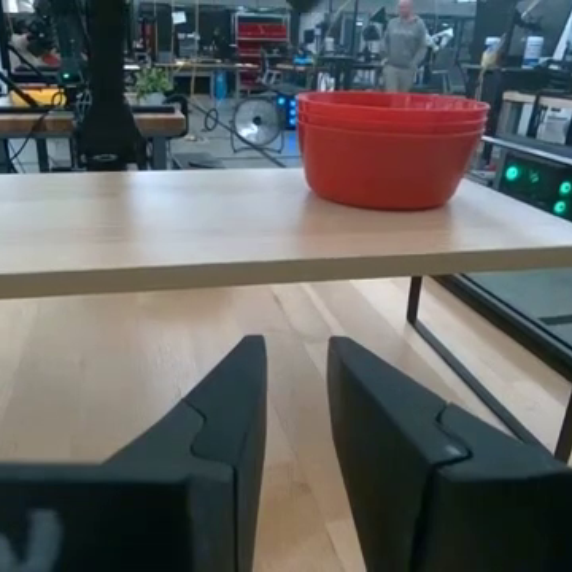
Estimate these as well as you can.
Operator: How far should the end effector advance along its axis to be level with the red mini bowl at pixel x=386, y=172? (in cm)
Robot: roughly 21.6 cm
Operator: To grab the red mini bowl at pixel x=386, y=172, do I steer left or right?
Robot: right
